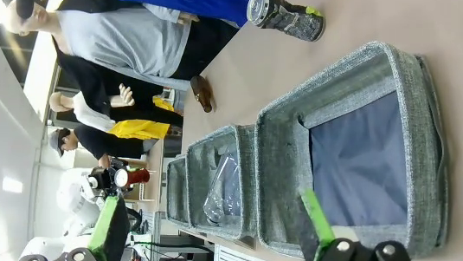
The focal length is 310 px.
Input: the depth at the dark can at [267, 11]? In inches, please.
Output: 18.1 inches
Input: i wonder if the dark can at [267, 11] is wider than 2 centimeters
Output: yes
